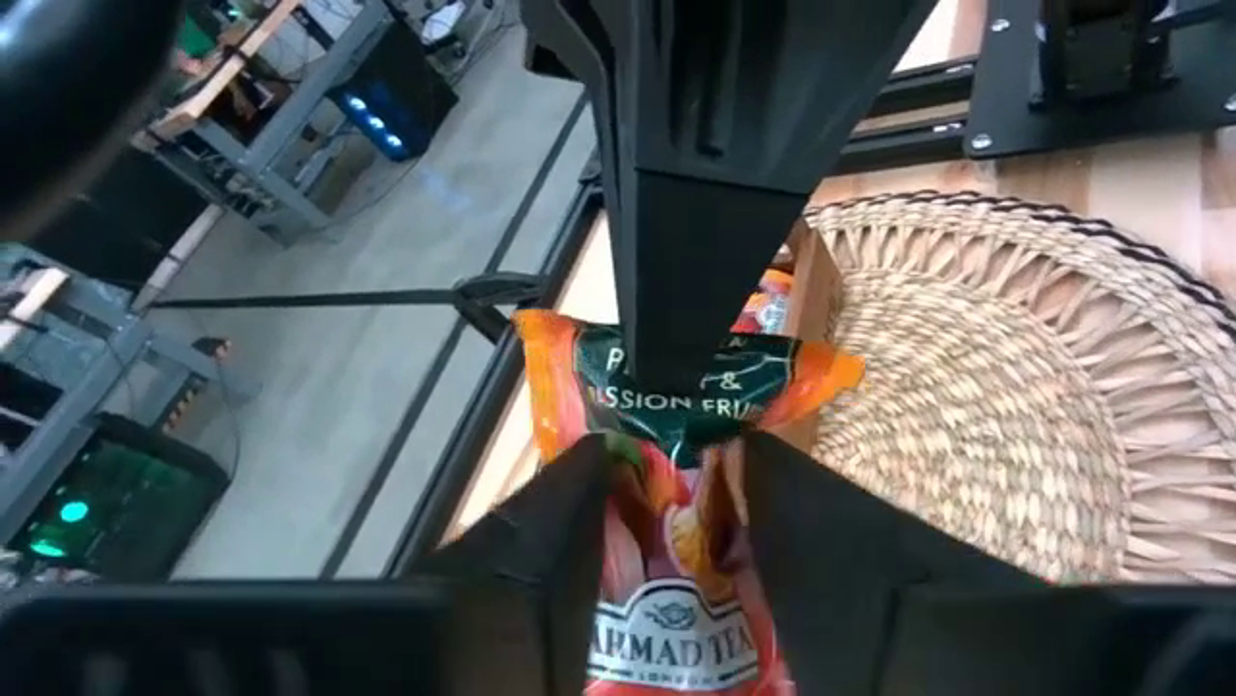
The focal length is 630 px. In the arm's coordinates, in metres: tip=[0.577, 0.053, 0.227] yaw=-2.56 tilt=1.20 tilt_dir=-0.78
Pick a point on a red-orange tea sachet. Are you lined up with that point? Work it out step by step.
Red-orange tea sachet: at (667, 582)
Going straight down, the gripper lands at: (679, 463)
Gap right in the picture ≈ -0.003 m
Gap up in the picture ≈ -0.021 m
Picture right, in the arm's axes = (cos(yaw), sin(yaw)) = (cos(-2.56), sin(-2.56)) = (-0.836, -0.549)
Picture up, in the arm's axes = (-sin(yaw), cos(yaw)) = (0.549, -0.836)
Move = gap right × picture right + gap up × picture up = -0.003 × (-0.836, -0.549) + (-0.021) × (0.549, -0.836) = (-0.009, 0.019) m
Goal = tip + move = (0.577, 0.053) + (-0.009, 0.019) = (0.568, 0.072) m
Distance to move = √((-0.009)² + 0.019²) = 0.021 m
Lined up (within 0.02 m)? 0.021 ≥ 0.02, so no
